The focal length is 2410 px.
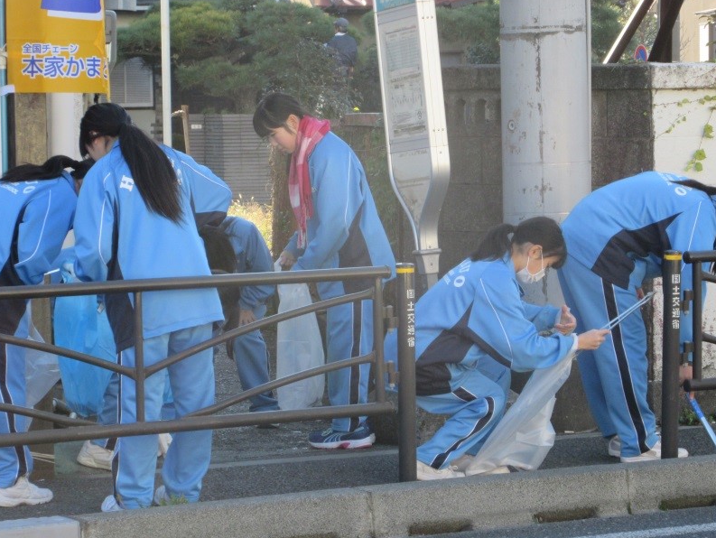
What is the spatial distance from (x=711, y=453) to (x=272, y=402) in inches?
120

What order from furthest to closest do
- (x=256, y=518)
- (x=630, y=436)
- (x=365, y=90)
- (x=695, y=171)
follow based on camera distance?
(x=365, y=90)
(x=695, y=171)
(x=630, y=436)
(x=256, y=518)

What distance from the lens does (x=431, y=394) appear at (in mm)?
11218

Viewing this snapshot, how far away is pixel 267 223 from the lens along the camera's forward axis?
27.6 m

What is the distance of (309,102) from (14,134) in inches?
1112

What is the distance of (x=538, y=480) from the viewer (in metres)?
10.4

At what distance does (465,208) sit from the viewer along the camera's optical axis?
48.9 ft

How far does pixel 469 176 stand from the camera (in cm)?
1479

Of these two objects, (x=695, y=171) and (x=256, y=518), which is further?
(x=695, y=171)

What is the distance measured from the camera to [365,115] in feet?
60.7

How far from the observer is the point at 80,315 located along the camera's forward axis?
1224 cm

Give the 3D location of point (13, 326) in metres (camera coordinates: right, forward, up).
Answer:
(-1.54, 10.75, -0.26)

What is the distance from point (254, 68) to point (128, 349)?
36138 millimetres

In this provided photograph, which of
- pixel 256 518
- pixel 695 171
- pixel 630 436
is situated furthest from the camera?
pixel 695 171

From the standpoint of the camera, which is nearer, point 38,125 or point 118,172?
point 118,172

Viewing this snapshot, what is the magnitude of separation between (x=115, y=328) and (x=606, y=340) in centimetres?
285

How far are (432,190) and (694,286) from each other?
1501mm

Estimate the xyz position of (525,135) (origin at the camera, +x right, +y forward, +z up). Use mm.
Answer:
(910, 13128, 726)

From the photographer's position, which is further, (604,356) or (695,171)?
(695,171)

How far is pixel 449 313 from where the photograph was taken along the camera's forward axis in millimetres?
11100

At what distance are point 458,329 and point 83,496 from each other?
1.90 metres

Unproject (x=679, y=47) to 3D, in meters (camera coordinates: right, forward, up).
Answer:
(2.95, 22.13, 2.04)

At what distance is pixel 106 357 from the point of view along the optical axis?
40.7 feet
